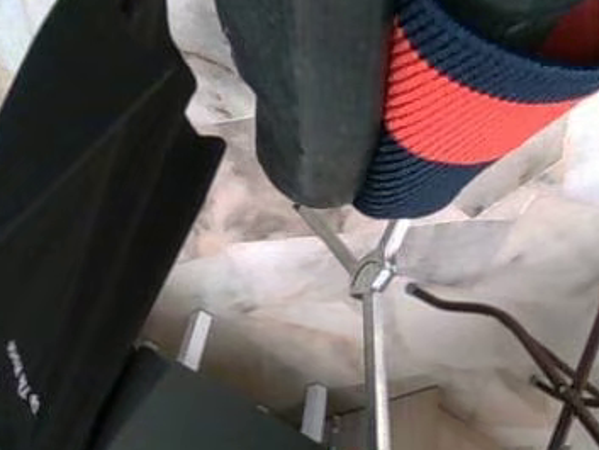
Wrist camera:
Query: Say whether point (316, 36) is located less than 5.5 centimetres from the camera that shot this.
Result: no
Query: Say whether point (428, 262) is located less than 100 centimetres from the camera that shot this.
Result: no
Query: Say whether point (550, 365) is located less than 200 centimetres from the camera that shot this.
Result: yes
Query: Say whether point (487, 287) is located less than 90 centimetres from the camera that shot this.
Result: no
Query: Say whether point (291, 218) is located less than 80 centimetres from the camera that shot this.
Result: no
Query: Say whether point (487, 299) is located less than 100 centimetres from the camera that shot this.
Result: no
